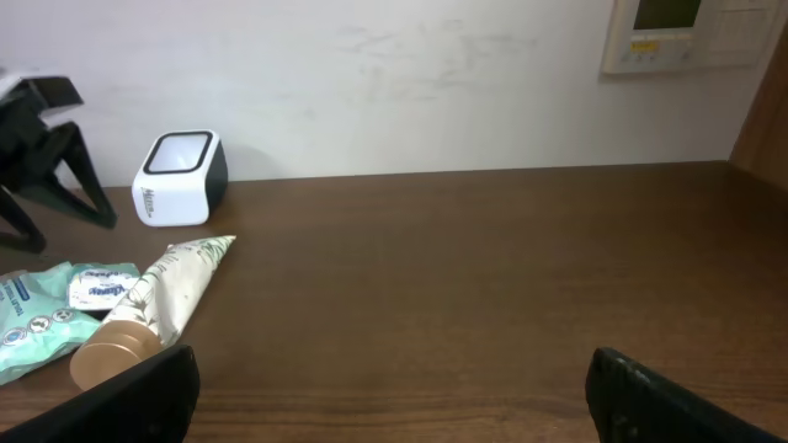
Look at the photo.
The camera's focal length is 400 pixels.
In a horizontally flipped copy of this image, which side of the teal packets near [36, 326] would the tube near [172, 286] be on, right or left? Left.
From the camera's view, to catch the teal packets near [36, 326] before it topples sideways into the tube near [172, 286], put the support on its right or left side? Right.
